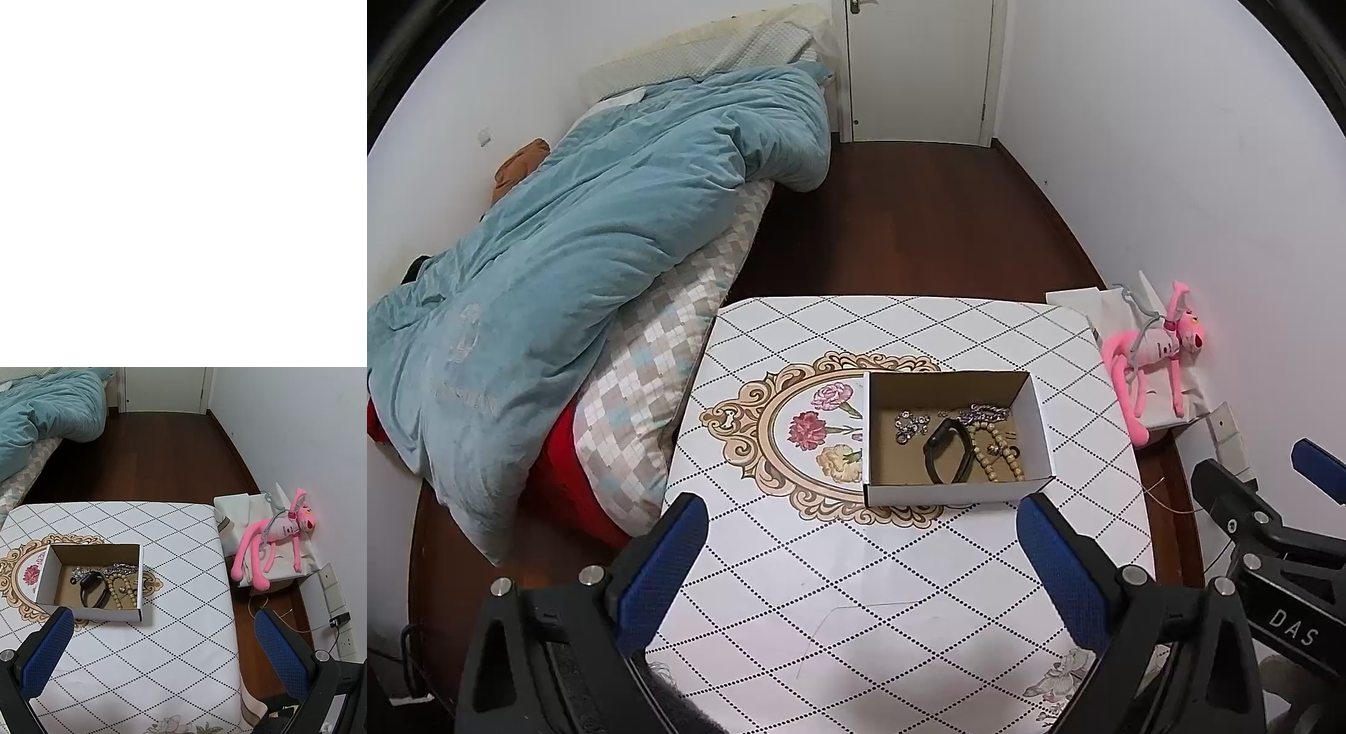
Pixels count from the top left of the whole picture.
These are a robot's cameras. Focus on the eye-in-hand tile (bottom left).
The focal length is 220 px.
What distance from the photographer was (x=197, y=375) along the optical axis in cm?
162.8

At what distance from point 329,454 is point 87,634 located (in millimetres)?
904

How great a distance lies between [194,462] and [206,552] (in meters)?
1.155

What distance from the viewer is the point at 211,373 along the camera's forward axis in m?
1.608

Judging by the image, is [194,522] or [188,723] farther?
[194,522]

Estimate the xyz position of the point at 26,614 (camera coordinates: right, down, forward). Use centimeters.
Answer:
(-30.3, 12.9, 32.6)

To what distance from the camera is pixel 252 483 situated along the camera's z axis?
1.271 metres

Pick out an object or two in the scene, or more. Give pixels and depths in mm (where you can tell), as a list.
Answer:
- wristband (92, 589): 382 mm
- pink plush toy (278, 533): 793 mm
- power strip (343, 628)

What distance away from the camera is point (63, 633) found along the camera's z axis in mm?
87

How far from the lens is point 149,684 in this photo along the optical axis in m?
0.304

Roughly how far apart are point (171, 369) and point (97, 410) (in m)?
1.084

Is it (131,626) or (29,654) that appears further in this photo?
(131,626)

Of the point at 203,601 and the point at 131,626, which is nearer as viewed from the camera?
the point at 131,626

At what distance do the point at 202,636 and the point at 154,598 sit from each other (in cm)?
11.4

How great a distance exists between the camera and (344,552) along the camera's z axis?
0.593 m

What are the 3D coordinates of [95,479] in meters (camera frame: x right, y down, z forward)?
(-0.546, -0.446, 1.225)

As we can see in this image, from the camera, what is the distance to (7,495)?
0.481 meters

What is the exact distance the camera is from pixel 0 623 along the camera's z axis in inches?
11.85
